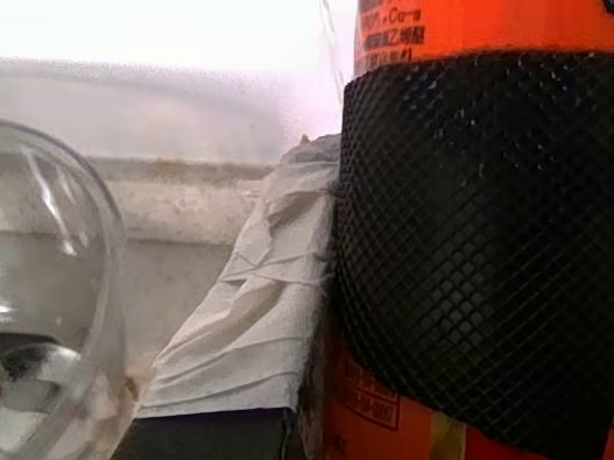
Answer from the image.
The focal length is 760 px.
Comparing the point at (161,213) and the point at (403,55), the smaller distance from the camera belongs to the point at (403,55).
The point at (248,76) is more remote from the camera than the point at (394,303) by 205 millimetres.
The segment joining the point at (248,76) and the point at (403,55) has a length of 210 millimetres.
Looking through the camera, the point at (232,71) is about 311 millimetres away.
The z-distance from the camera to the point at (114,89) is 332 millimetres.
Relative to the camera, the point at (493,289) sits at a depth of 97 millimetres.
Straight-line distance, the point at (114,89) to the point at (161,213): 65 millimetres.
